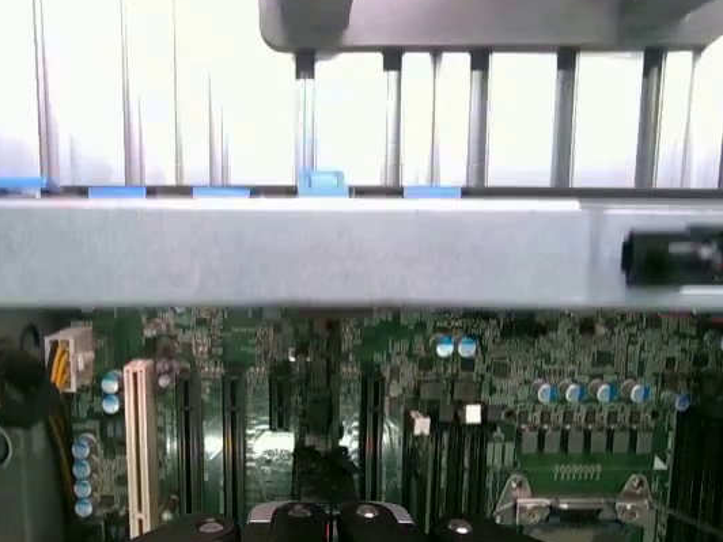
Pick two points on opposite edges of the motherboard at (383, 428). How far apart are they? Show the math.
True size ≈ 27.4 cm
Edges: (72, 407), (673, 449)
Size in pixels = √((673 − 72)² + (449 − 407)²) = 602 px
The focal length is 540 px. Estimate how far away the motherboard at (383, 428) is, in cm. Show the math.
Depth = focal length × true size / size in pixels = 540 × 27.4 / 602 = 24.6 cm
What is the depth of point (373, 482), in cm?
24.2
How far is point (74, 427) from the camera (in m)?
0.241
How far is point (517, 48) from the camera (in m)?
0.239
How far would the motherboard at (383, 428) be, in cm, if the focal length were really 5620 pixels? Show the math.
Depth = focal length × true size / size in pixels = 5620 × 27.4 / 602 = 255.8 cm
